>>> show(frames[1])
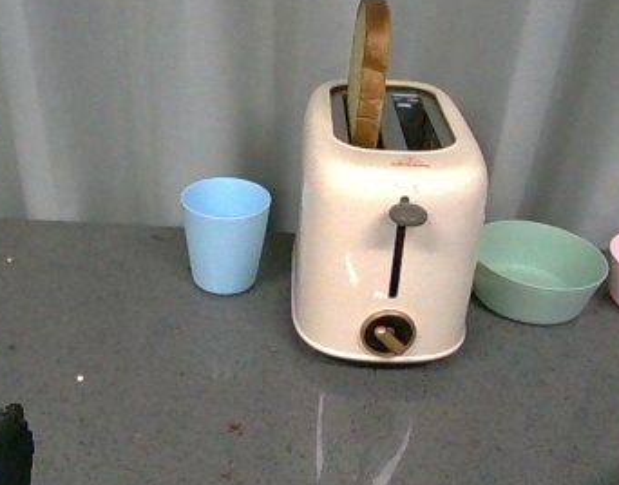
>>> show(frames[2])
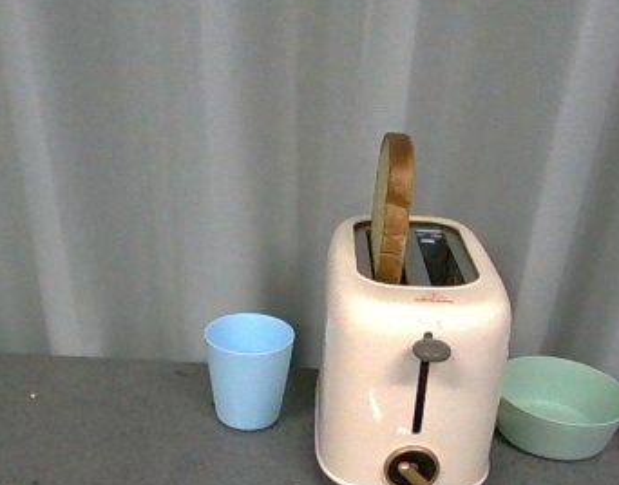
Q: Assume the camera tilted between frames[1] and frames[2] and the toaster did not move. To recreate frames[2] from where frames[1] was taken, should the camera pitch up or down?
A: up
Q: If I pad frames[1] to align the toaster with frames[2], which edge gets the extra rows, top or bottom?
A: top
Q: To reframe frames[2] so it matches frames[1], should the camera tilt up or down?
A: down
